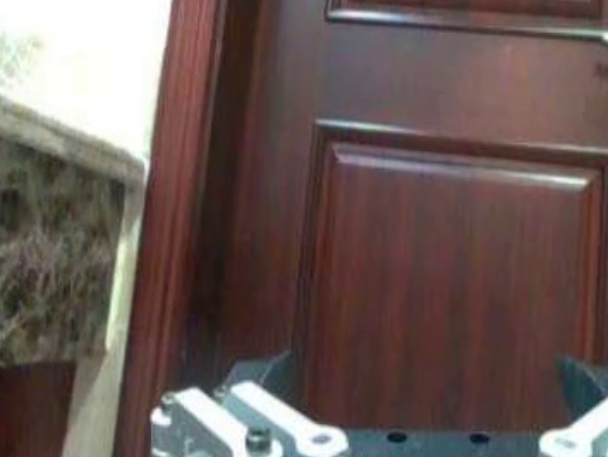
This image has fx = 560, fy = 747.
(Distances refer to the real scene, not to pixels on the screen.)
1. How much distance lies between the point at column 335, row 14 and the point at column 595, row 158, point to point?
42.1 centimeters.
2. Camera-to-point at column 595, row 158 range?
71.1 centimeters.
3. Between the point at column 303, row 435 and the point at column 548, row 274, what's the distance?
68.1 centimeters.
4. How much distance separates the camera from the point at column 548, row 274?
72.0 centimeters.
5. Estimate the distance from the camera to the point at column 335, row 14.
85.3 centimeters.
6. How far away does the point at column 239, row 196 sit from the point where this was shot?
86.9 centimeters.
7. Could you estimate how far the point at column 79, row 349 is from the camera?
74.9 centimeters.
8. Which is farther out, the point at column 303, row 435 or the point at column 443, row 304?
The point at column 443, row 304.
